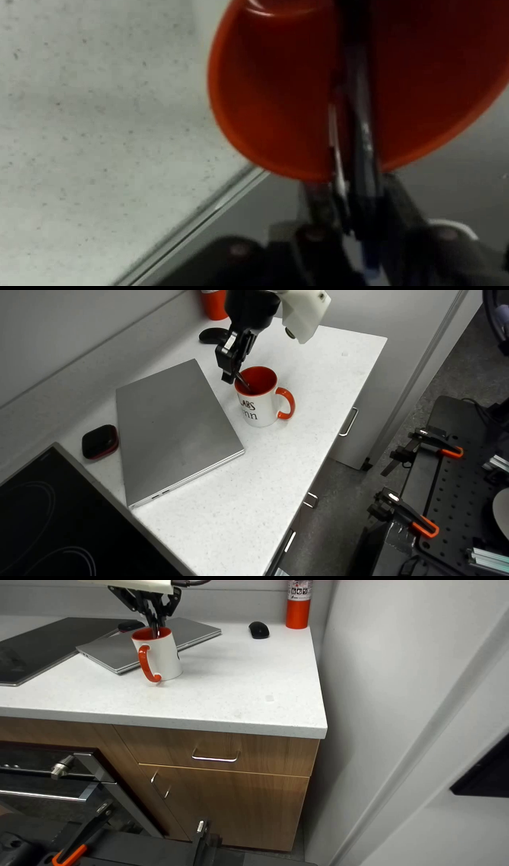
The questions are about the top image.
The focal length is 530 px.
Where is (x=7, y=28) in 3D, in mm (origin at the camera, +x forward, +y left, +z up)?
(214, 101, 46)

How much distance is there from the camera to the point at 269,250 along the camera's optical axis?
0.421 ft

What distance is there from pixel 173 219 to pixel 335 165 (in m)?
0.18

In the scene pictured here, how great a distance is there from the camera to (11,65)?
0.739 feet

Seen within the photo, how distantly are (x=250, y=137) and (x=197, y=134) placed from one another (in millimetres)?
128

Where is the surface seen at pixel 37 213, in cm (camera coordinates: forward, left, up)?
(29.1, 12.0, -3.9)

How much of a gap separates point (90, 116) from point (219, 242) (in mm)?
152

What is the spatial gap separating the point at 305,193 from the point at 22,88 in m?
0.15

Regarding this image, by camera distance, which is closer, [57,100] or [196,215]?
[57,100]

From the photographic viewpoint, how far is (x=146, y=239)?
32.4 centimetres

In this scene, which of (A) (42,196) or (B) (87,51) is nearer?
(B) (87,51)

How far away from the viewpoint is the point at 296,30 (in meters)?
0.20

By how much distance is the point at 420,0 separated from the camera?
16.5 cm

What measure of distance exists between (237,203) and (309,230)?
160mm

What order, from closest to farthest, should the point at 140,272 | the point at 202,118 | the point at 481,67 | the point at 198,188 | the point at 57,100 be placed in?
the point at 481,67 < the point at 57,100 < the point at 202,118 < the point at 198,188 < the point at 140,272

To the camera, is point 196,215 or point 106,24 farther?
point 196,215

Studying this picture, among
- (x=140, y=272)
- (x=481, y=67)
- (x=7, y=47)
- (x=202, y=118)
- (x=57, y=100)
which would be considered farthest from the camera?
(x=140, y=272)

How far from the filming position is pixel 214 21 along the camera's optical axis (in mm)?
123

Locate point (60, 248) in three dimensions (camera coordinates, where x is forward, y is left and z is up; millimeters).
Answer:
(315, 116, -63)

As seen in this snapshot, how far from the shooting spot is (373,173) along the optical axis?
14.8 centimetres

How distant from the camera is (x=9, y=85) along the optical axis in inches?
9.15

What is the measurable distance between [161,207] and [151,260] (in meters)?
0.04

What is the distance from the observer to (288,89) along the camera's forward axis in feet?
0.56
